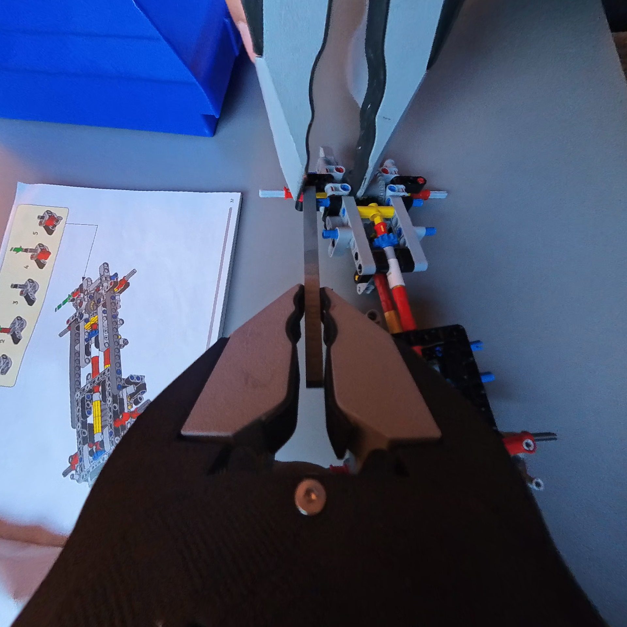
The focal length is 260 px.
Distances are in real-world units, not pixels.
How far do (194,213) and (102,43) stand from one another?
102mm

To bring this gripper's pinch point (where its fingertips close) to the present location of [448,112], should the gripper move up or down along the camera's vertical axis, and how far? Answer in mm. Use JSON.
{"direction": "up", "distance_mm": 149}

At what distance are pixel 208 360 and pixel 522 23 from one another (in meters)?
0.368

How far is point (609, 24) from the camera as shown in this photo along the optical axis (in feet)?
0.777

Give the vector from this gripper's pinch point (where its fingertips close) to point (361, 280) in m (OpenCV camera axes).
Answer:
(0.027, -0.004, -0.002)

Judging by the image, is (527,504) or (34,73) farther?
(34,73)

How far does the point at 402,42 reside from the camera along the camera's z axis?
0.111 metres

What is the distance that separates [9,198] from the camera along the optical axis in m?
0.232

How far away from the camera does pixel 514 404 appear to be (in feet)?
0.554

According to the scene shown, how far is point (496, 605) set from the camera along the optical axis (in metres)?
0.038

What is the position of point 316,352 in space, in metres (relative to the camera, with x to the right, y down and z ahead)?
(0.002, 0.018, 0.119)

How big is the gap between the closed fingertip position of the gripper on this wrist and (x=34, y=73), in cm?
26.1

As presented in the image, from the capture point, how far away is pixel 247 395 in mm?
74

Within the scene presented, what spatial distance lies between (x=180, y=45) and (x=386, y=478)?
1.241 feet

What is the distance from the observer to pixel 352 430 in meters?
0.069

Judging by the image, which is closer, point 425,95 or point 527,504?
point 527,504

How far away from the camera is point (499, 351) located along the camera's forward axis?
0.176 m

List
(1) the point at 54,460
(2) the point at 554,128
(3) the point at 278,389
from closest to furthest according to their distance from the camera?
(3) the point at 278,389
(1) the point at 54,460
(2) the point at 554,128

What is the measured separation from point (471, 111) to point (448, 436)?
26.3 centimetres

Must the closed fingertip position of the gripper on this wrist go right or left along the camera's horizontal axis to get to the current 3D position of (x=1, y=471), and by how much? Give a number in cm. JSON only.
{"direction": "left", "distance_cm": 21.3}

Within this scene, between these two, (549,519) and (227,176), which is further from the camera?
(227,176)

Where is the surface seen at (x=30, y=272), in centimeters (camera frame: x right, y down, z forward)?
(-22.7, -3.3, 21.1)

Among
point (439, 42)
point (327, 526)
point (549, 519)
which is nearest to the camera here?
point (327, 526)

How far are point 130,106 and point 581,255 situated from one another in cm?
35.3

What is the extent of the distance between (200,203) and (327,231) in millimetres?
126

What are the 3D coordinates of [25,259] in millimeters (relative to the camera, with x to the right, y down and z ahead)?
(-233, -44, 213)

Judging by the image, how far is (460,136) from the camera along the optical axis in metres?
0.210
